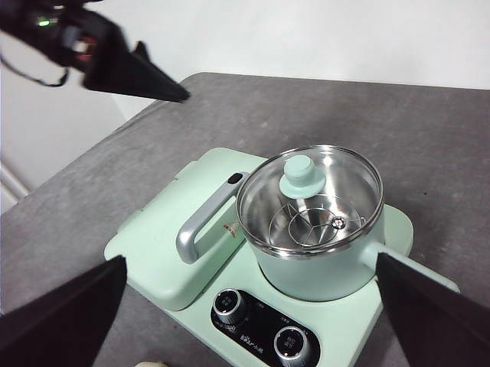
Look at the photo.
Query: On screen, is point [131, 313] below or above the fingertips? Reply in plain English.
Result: Point [131, 313] appears below the fingertips in the image.
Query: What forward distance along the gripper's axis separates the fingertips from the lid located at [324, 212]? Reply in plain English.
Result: Roughly 23.5 cm ahead of the tips.
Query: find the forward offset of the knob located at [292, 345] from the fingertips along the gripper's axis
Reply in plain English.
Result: Still 14.5 cm.
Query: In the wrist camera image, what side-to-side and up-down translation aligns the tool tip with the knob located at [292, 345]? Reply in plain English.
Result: I'd say 3.8 cm right and 19.1 cm down.
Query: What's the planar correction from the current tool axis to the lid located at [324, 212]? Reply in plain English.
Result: Move the gripper 7.9 cm right and 9.5 cm down.
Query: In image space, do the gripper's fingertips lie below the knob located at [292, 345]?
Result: No.
